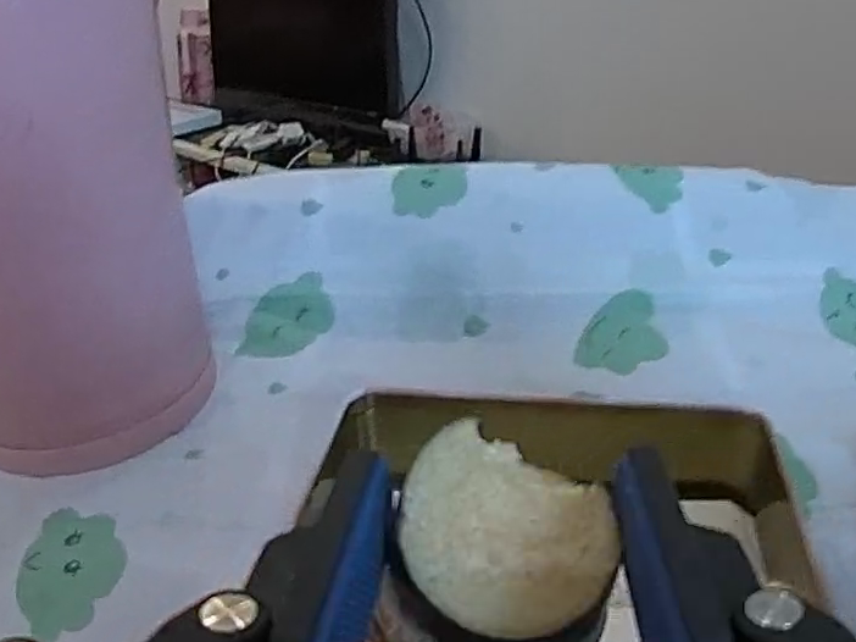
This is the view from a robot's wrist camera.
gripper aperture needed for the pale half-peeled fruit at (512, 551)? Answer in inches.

1.4 in

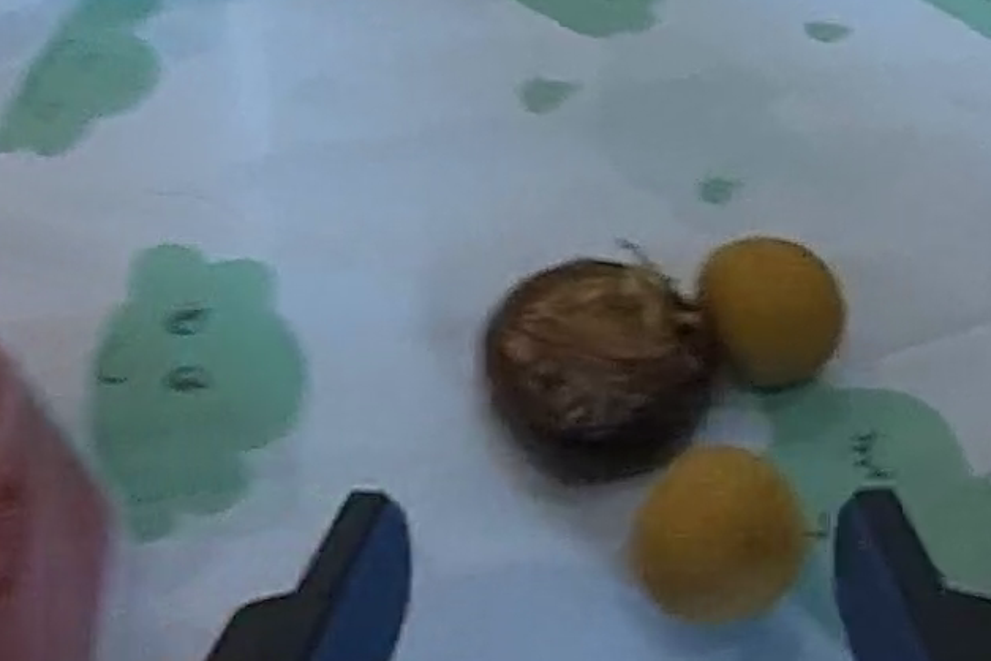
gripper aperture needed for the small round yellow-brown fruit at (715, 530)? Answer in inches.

1.0 in

